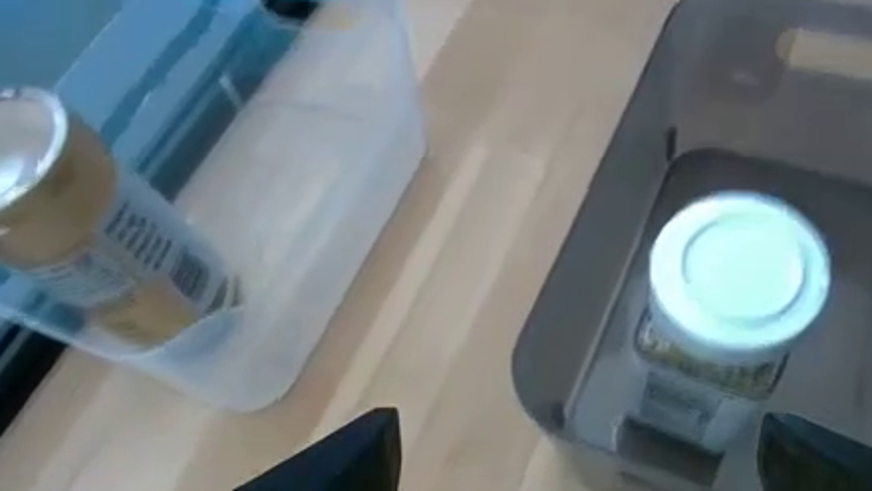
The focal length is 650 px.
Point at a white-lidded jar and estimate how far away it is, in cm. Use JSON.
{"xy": [741, 263], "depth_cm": 16.6}
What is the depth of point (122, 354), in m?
0.28
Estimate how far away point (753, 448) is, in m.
0.25
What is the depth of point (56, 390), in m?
0.31
